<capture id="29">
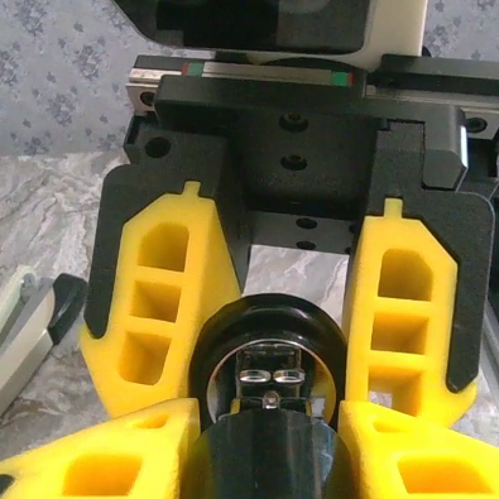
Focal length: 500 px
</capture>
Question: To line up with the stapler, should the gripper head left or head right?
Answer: Left

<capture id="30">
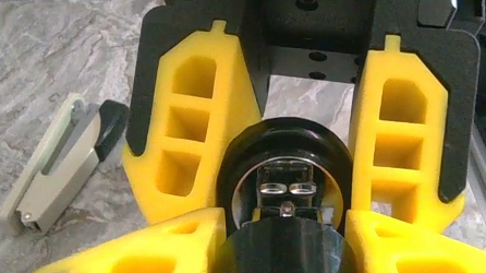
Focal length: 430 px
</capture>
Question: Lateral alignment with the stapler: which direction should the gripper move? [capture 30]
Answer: Left

